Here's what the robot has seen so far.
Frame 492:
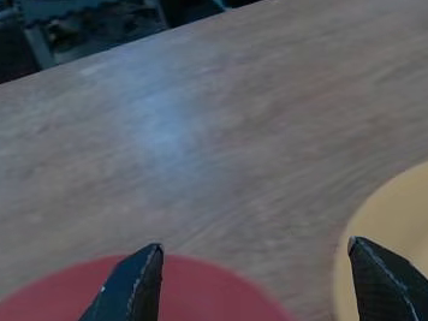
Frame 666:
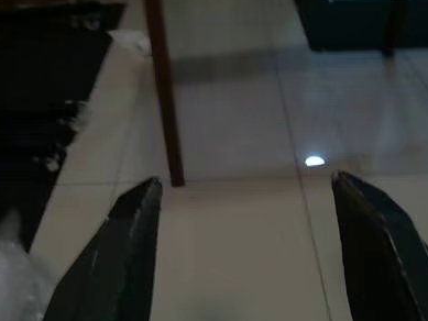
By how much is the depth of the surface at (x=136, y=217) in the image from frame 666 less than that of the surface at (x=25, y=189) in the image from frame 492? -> 27.4 centimeters
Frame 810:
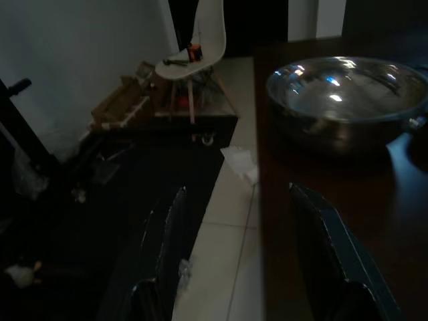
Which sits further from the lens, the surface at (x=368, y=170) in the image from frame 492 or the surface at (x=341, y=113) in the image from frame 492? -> the surface at (x=341, y=113) in the image from frame 492
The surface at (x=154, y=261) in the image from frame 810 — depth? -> 6.9 centimeters
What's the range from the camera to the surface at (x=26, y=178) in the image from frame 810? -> 115.3 centimeters
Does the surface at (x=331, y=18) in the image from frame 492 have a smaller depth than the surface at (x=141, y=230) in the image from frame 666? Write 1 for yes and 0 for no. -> 0
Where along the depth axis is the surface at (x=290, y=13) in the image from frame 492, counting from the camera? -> 52.0 centimeters
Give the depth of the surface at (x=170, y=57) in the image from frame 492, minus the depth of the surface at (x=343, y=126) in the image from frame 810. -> 24.9 centimeters
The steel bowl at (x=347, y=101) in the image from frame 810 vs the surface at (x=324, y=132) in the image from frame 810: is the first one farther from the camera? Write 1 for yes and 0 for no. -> 1
